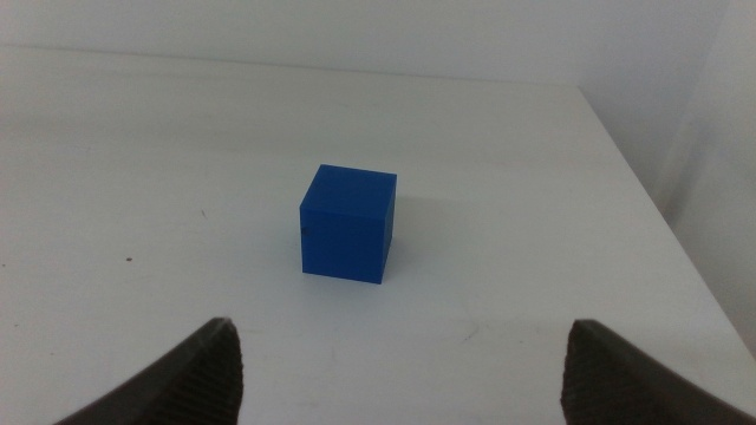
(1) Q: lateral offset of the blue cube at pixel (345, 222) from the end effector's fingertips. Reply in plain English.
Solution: About 2.4 cm to the left.
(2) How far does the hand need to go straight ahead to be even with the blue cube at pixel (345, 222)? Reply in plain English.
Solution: About 17.9 cm, forward only.
